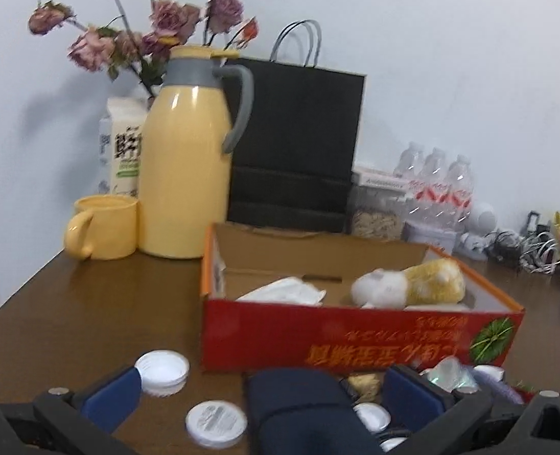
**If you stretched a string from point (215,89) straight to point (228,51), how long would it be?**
The distance separating point (215,89) and point (228,51) is roughly 6.0 cm.

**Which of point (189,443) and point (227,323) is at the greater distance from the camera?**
Of the pair point (189,443) and point (227,323), the one farther out is point (227,323).

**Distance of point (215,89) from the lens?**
Relative to the camera, point (215,89) sits at a depth of 52.4 cm.

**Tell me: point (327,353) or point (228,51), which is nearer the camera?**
For point (327,353) versus point (228,51), closer to the camera is point (327,353).

